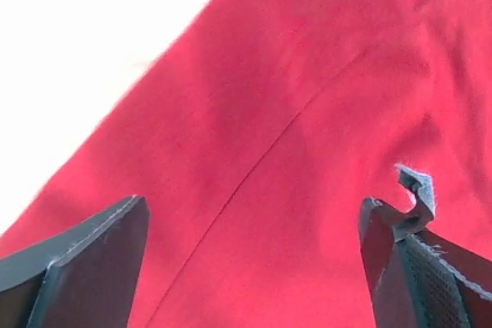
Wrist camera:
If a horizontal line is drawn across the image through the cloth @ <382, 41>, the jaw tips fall below it.
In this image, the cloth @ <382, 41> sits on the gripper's right.
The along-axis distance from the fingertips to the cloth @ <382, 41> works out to 3 inches.
